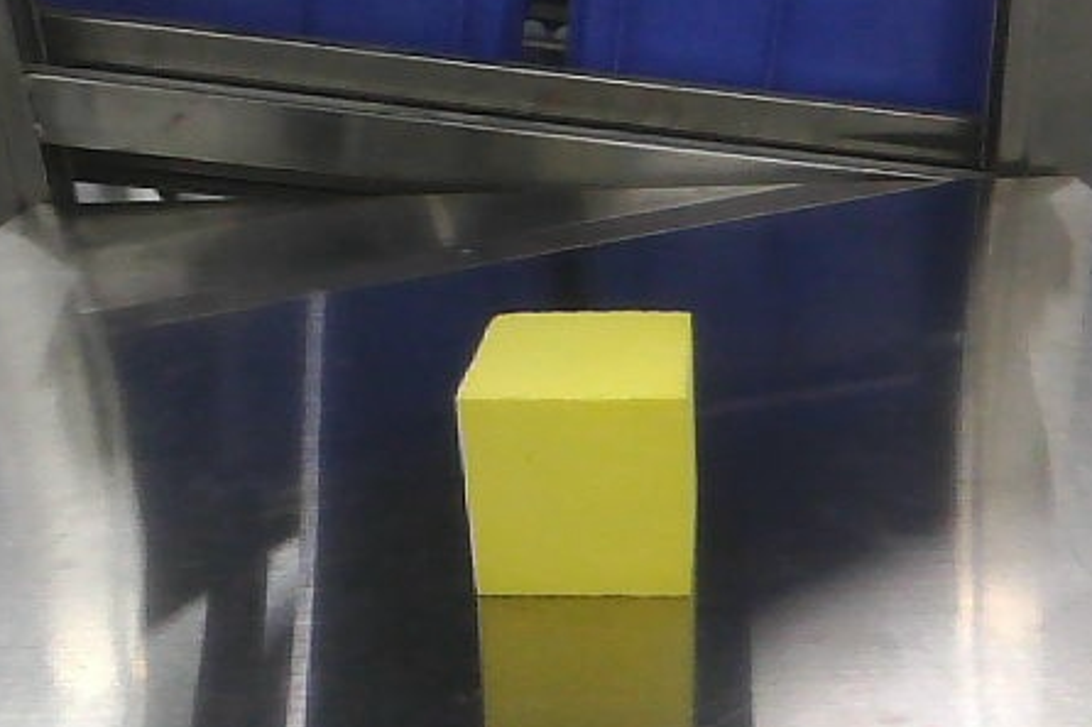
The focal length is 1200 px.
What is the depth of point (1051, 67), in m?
0.71
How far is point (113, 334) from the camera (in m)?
0.79
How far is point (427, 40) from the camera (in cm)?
78.7
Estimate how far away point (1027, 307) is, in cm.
76.2
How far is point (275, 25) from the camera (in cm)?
78.2
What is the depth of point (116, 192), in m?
0.77
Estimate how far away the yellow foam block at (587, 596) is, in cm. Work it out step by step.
Edges: (478, 596), (696, 596)
Physical size ≈ 5.9 cm
Apparent size = 696 - 478 = 218 px
Distance from the camera = focal length · physical size / apparent size = 1200 · 5.9 / 218 = 32.5 cm
